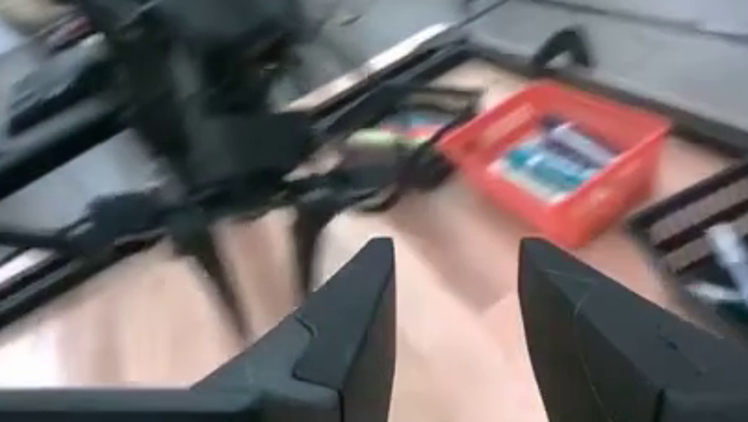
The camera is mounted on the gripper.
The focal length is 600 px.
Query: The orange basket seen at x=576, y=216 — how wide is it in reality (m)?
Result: I'd estimate 0.16 m.
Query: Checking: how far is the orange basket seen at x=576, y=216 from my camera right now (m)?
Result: Approximately 0.41 m.
